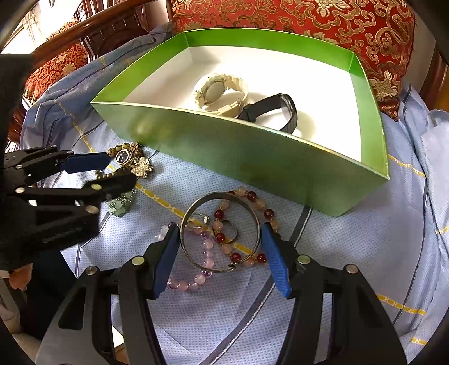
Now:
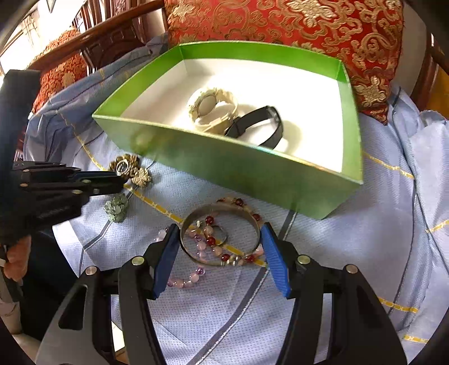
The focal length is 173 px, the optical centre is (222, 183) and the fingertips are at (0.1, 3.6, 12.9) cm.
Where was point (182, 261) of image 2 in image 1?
[185, 261]
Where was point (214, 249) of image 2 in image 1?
[222, 247]
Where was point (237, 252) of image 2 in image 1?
[248, 252]
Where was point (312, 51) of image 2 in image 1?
[324, 41]
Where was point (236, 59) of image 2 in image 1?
[245, 47]
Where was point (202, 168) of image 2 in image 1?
[209, 158]
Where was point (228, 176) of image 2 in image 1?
[239, 166]
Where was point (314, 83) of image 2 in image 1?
[326, 73]
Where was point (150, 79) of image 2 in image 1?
[153, 65]
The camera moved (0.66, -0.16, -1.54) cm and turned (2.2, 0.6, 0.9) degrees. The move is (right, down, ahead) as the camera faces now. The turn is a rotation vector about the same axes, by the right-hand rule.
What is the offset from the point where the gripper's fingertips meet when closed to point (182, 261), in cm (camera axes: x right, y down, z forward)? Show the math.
Same point in image 1: (185, 261)
Lens distortion: small
Corrected for the turn = (185, 261) rotated by (-2.2, -0.6, -0.9) degrees = (184, 270)
Disparity in y = 270 - 261 = 9 px, too small to triangulate
Depth by eye ≈ 13.8 cm
Right of the camera ≈ -3.5 cm
Down from the camera ≈ 6.9 cm
Offset = (right, down, depth) - fingertips = (-3.5, 6.9, 13.8) - (0.1, 3.6, 12.9) = (-3.6, 3.3, 0.9) cm
Between the fingers? no
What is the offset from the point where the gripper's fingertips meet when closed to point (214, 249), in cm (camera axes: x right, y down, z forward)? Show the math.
Same point in image 1: (222, 247)
Lens distortion: small
Corrected for the turn = (222, 247) rotated by (-2.2, -0.6, -0.9) degrees = (221, 255)
Disparity in x = 221 - 214 = 7 px, too small to triangulate
Depth by eye ≈ 14.0 cm
Right of the camera ≈ -0.7 cm
Down from the camera ≈ 5.7 cm
Offset = (right, down, depth) - fingertips = (-0.7, 5.7, 14.0) - (0.1, 3.6, 12.9) = (-0.8, 2.1, 1.1) cm
Between the fingers? no
